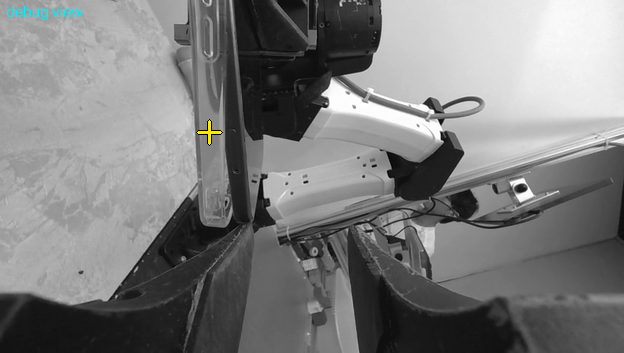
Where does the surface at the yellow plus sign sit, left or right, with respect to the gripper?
Left.
